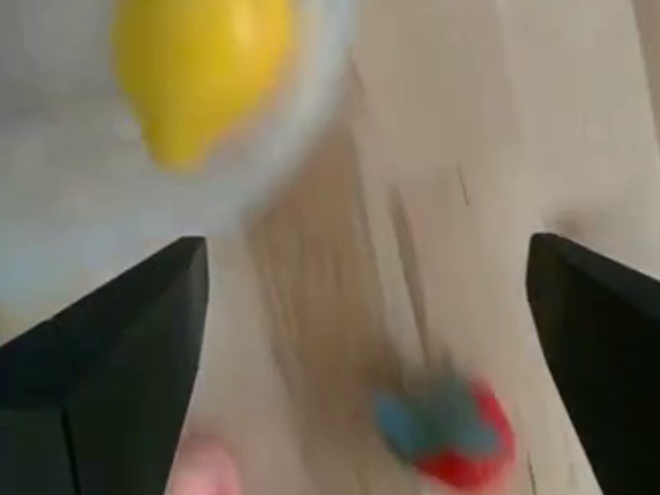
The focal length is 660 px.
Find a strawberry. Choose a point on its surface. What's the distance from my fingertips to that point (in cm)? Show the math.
Where the fingertips would meet: pixel (378, 263), depth ≈ 10.9 cm
Strawberry: pixel (447, 429), depth ≈ 19.0 cm
Ahead = object depth - fingertip depth = 19.0 - 10.9 = 8.1 cm
Right of the fingertips ≈ 2.8 cm
Down from the fingertips ≈ 6.2 cm
Distance = sqrt(ahead^2 + right^2 + down^2) = sqrt(8.1^2 + 2.8^2 + 6.2^2) = 10.6 cm
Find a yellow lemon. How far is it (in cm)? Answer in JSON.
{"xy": [202, 37], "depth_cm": 14.0}
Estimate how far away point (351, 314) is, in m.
0.193
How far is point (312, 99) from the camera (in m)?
0.187
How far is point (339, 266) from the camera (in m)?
0.192
